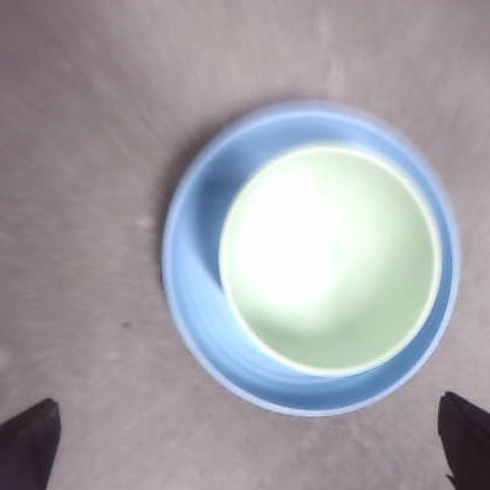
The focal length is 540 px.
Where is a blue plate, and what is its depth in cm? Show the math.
Location: (259, 137)
Endpoints: (202, 151), (419, 368)
Apparent size = sqrt((419 - 202)^2 + (368 - 151)^2) = 307 px
Physical size ≈ 20.5 cm
Distance from the camera = focal length * physical size / apparent size = 540 * 20.5 / 307 = 36.1 cm
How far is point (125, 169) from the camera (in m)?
0.36
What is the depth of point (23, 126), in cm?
34.7
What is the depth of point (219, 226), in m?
0.37
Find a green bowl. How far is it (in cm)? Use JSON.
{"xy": [331, 244], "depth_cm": 37.4}
